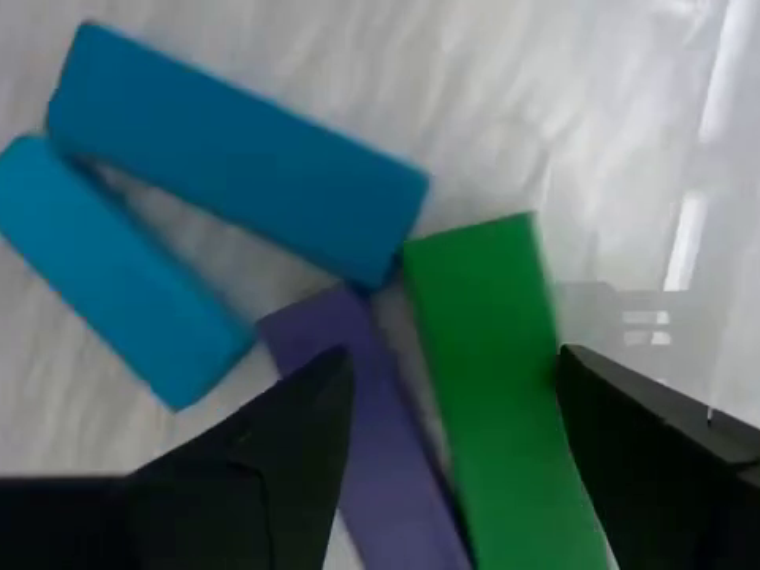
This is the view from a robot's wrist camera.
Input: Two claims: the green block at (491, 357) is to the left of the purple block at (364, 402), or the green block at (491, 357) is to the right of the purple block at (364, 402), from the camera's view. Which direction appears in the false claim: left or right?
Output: Left
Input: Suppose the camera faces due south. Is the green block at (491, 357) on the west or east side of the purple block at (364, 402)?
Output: West
